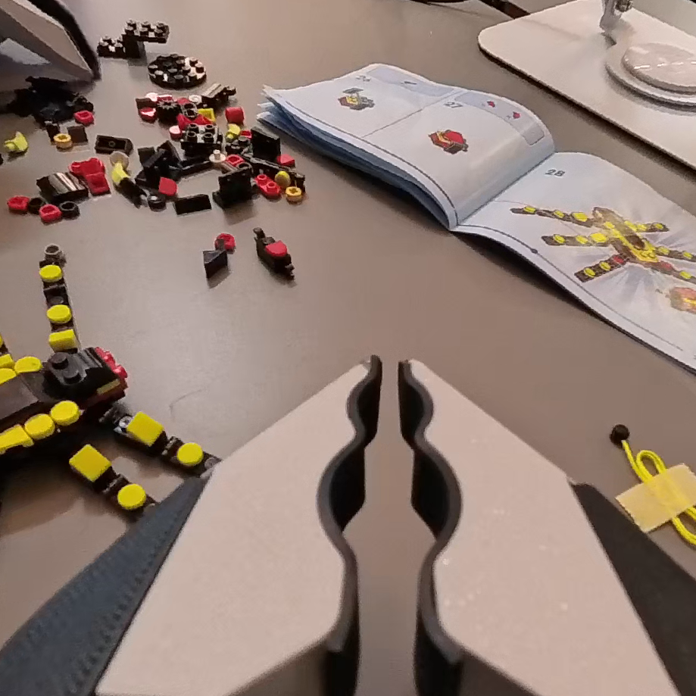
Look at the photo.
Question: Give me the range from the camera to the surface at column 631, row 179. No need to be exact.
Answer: 33 cm

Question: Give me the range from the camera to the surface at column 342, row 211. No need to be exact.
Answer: 31 cm

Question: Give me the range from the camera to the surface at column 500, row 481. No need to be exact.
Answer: 9 cm

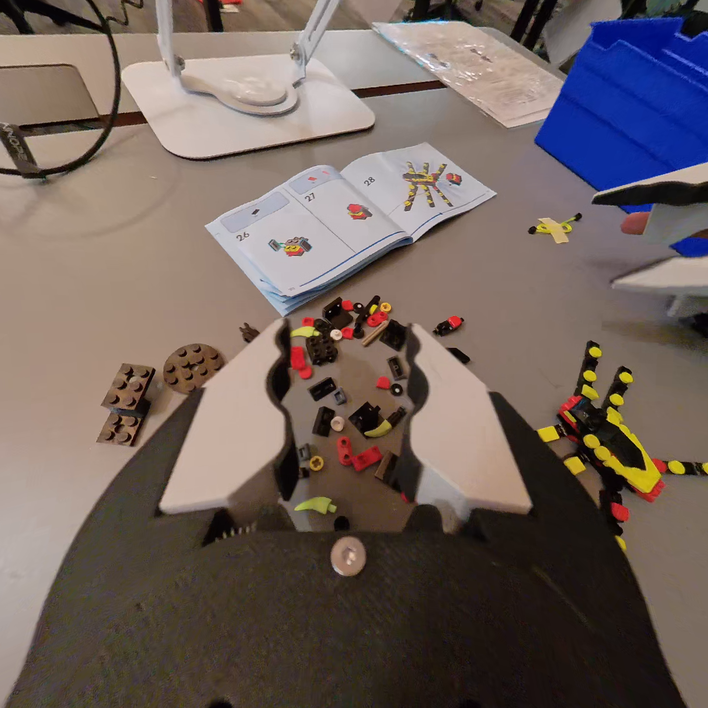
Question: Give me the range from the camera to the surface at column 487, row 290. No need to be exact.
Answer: 25 cm

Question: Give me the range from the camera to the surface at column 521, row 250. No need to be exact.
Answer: 28 cm

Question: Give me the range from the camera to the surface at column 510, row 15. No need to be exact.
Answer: 297 cm

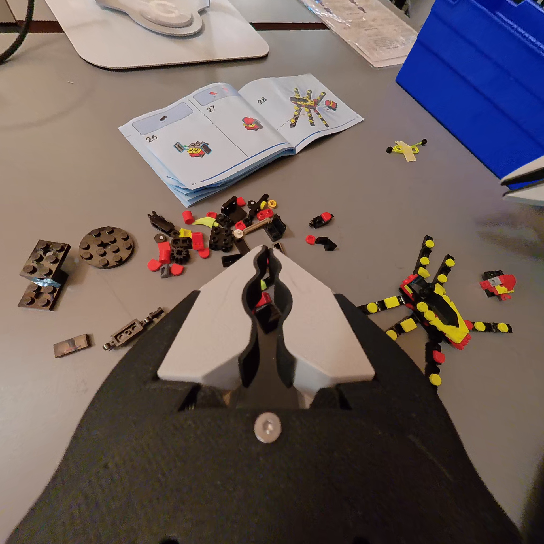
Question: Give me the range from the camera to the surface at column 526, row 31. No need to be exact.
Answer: 36 cm

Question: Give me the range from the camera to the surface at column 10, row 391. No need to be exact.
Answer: 12 cm

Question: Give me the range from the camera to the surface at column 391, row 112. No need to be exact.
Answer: 33 cm

